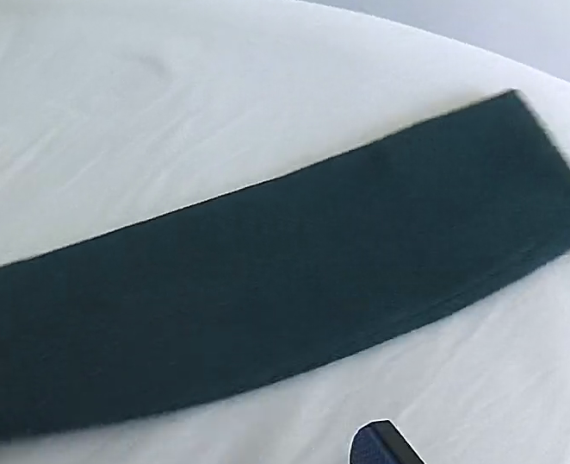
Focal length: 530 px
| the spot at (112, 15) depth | 24.4in. |
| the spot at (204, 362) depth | 10.2in. |
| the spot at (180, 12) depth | 21.9in. |
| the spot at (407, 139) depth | 12.9in. |
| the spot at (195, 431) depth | 9.4in. |
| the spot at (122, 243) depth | 13.0in. |
